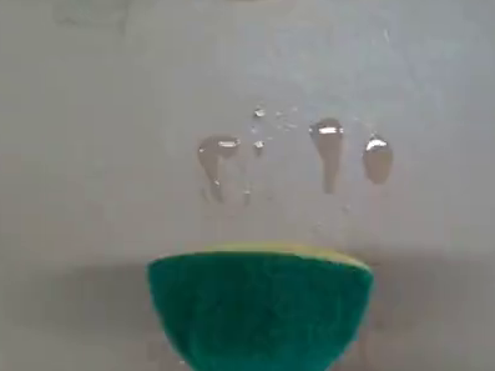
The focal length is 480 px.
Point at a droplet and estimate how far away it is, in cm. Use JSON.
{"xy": [327, 134], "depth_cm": 19.3}
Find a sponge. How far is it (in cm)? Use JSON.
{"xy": [261, 316], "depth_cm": 12.5}
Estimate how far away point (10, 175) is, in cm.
20.4
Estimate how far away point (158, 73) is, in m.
0.194
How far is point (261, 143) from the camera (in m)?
0.195
